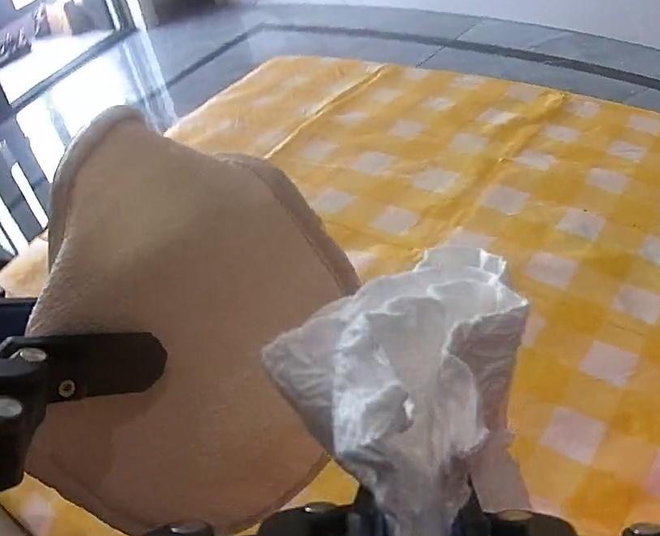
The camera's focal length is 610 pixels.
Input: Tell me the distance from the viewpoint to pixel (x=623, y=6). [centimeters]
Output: About 142.6 centimeters.
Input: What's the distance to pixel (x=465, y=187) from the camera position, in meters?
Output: About 0.468 meters.
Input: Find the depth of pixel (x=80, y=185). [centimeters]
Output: About 16.3 centimeters.
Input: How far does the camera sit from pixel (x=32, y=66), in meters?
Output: About 2.534 meters.
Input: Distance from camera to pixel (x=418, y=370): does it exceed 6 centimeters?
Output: Yep.
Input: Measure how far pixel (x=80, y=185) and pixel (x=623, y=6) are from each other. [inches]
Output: About 66.1 inches.
